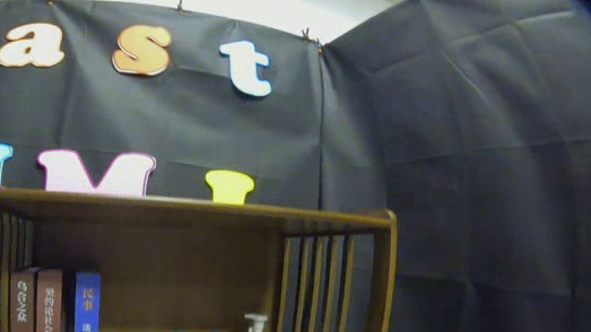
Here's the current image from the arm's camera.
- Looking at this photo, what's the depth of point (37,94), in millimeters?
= 953
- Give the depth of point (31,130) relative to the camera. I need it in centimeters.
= 90.8
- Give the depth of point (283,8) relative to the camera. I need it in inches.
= 65.4
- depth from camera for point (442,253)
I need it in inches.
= 37.9
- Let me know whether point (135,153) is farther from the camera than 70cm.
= yes
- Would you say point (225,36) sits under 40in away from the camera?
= no
